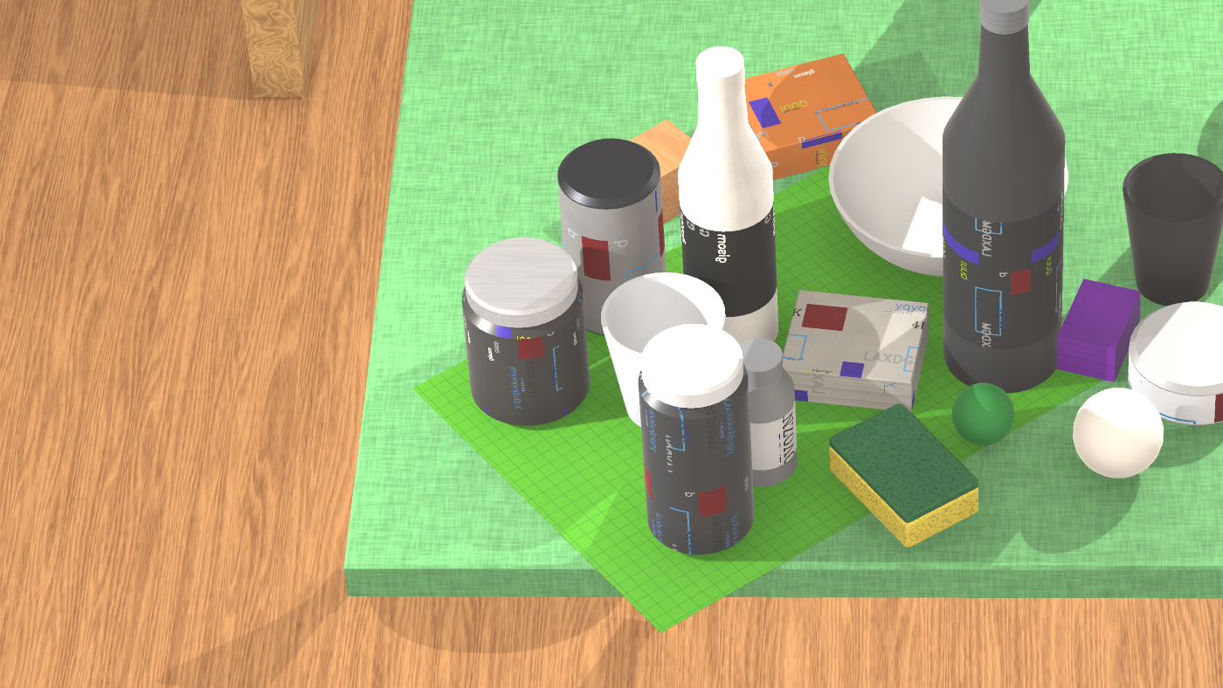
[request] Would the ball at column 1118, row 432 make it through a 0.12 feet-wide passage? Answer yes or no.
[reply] No
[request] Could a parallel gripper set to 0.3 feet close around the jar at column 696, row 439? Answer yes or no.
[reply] Yes
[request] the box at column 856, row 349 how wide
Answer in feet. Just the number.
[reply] 0.3
